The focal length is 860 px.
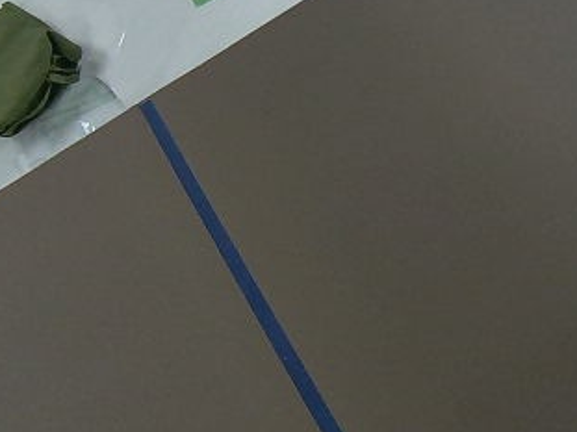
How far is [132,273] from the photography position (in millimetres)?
575

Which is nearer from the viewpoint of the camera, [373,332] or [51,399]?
[373,332]

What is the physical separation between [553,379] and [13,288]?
357mm

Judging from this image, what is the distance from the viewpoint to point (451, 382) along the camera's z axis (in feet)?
1.552

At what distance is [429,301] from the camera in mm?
499

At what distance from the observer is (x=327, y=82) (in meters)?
0.597

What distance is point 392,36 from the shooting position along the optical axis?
596mm

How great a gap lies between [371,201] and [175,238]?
0.132m

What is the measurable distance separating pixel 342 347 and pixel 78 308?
181 mm

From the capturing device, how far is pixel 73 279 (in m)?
0.588

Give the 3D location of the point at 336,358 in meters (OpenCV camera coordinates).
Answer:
(0.028, 0.083, 0.503)

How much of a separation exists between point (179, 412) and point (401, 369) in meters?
0.135

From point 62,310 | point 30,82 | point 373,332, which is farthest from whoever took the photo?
point 30,82

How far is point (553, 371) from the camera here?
17.98 inches

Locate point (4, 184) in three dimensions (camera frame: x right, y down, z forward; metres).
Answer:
(-0.241, -0.027, 0.777)

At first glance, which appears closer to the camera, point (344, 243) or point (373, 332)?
point (373, 332)

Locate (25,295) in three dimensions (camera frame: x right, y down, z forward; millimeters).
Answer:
(-172, 53, 594)

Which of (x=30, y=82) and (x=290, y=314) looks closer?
(x=290, y=314)

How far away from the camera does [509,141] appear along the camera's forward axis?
530 mm

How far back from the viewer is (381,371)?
1.606 feet

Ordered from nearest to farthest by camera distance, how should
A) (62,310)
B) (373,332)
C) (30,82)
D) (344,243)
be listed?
(373,332)
(344,243)
(62,310)
(30,82)

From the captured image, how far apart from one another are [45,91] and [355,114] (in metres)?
0.327

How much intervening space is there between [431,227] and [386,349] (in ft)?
0.266
